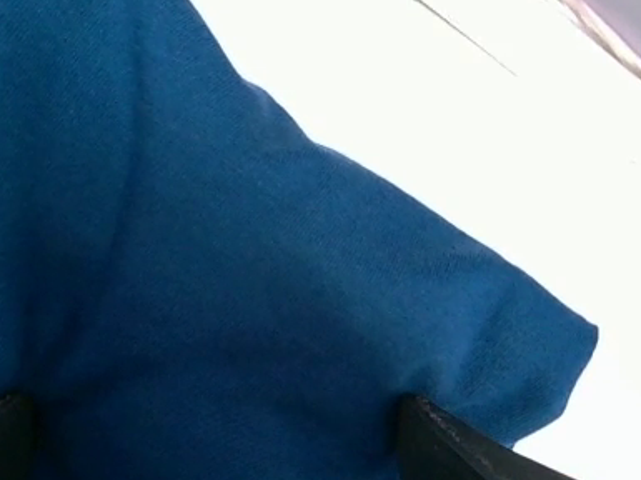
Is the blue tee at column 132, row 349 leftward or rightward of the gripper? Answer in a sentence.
The blue tee at column 132, row 349 lies to the gripper's left.
